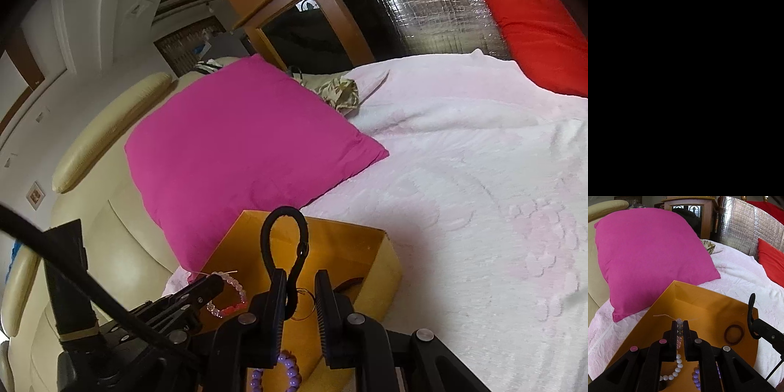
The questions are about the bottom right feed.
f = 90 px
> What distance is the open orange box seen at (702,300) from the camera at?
20.9cm
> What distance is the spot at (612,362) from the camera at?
7.5cm
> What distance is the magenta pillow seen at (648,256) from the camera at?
17.7cm
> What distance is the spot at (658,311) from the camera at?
17.8cm
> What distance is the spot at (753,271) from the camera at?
39.7cm
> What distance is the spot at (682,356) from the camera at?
14.0cm
